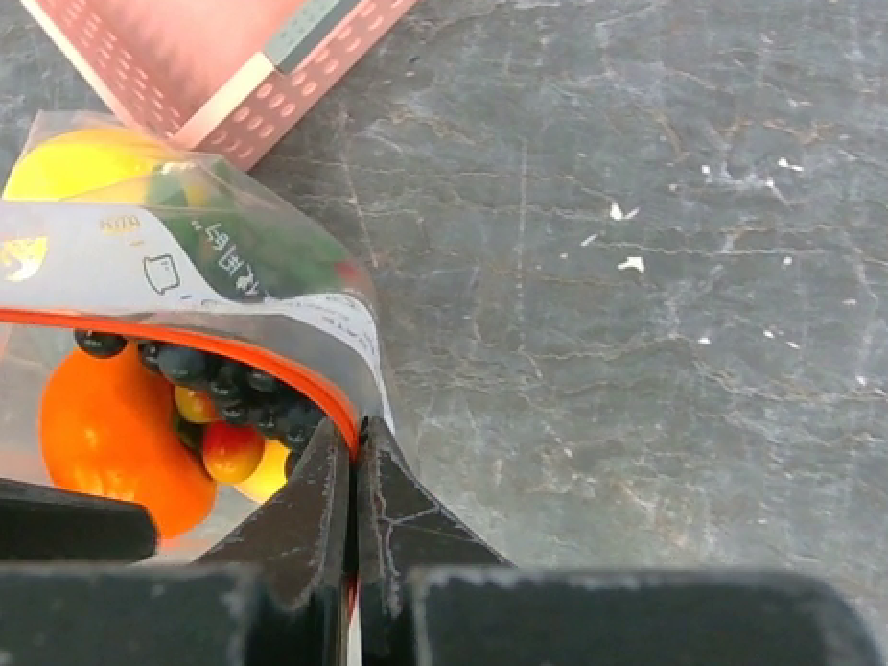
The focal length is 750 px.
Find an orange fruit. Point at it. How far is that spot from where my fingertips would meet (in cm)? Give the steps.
Where the fingertips would meet: pixel (354, 427), depth ≈ 14.9 cm
Orange fruit: pixel (110, 444), depth ≈ 27.3 cm
Ahead = object depth − fingertip depth = 27.3 − 14.9 = 12.4 cm
Right of the fingertips ≈ -9.1 cm
Down from the fingertips ≈ 2.1 cm
Straight-line distance = √(ahead² + right² + down²) = √(12.4² + (-9.1)² + 2.1²) = 15.5 cm
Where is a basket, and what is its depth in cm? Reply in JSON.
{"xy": [208, 52], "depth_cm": 40.1}
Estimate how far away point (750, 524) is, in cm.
32.5
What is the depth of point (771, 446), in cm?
32.4
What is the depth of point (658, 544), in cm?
33.6
